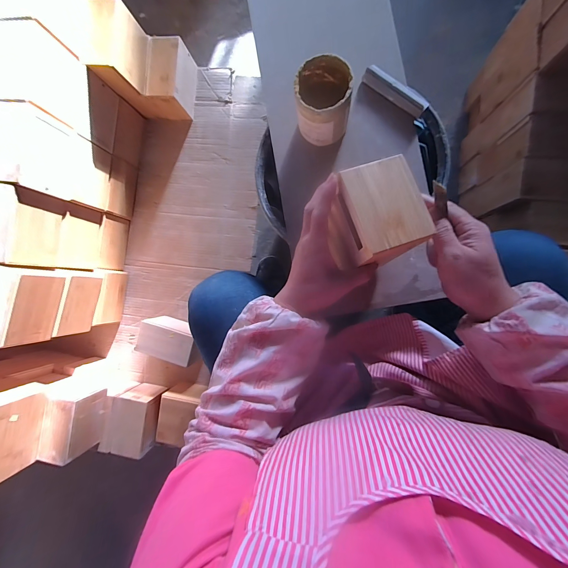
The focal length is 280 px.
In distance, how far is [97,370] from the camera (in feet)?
2.50

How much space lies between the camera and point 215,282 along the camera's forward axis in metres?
0.42

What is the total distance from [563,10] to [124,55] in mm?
839

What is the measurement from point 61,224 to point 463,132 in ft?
3.48

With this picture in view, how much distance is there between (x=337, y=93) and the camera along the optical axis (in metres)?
0.43

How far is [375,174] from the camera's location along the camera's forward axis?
0.30 meters

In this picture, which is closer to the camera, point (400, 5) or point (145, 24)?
point (400, 5)

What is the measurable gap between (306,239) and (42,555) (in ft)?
5.83

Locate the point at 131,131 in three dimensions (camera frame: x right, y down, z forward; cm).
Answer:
(-41.2, -41.2, 74.9)

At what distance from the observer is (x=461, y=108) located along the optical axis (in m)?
0.79

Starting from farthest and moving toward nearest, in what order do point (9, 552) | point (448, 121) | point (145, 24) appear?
point (9, 552), point (145, 24), point (448, 121)

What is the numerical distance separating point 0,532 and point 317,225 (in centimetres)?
169.8

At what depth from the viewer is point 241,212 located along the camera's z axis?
759 millimetres

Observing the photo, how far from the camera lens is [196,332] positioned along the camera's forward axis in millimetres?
430

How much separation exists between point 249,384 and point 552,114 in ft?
2.25

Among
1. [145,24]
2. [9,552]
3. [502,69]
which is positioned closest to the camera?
[502,69]

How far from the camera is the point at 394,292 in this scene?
44.4cm

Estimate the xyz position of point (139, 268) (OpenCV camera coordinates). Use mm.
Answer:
(-419, -44, 803)

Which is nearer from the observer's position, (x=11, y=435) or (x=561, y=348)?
(x=561, y=348)

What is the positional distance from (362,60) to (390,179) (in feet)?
0.97

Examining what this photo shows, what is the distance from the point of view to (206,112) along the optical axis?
30.42 inches

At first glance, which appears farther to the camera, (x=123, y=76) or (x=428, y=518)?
(x=123, y=76)

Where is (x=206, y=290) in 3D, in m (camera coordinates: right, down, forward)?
(-0.116, 0.010, 0.413)
